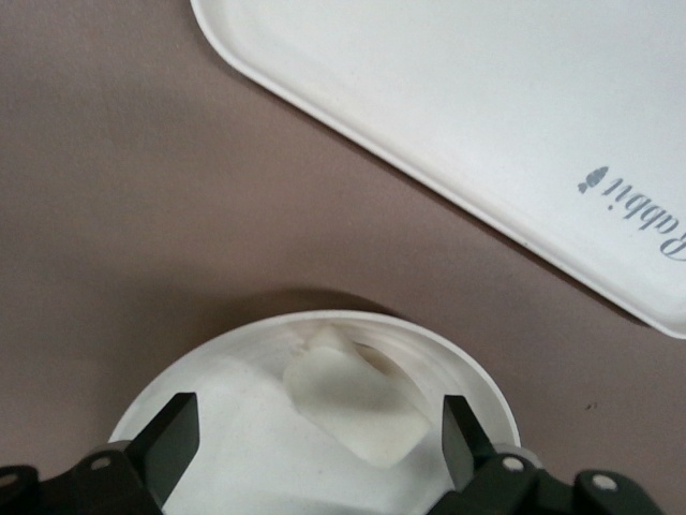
Measured point to point, the bun at 354,402 and the plate at 257,472 are 2.8 inches apart.
Along the camera's viewing axis, the plate at 257,472 is 8.0 inches out.
Given the point at 592,291 and the bun at 354,402, the farther one from the lens is the point at 592,291.
Taking depth into account, the point at 43,263 and the point at 592,291 are 10.0 inches apart.
The point at 401,182 is at a depth of 7.3 inches.
The distance from the camera to the point at 303,333 is 7.2 inches.
The z-distance from the camera to the point at 74,379 is 7.3 inches.
The point at 43,263 has a depth from the camera of 6.7 inches.
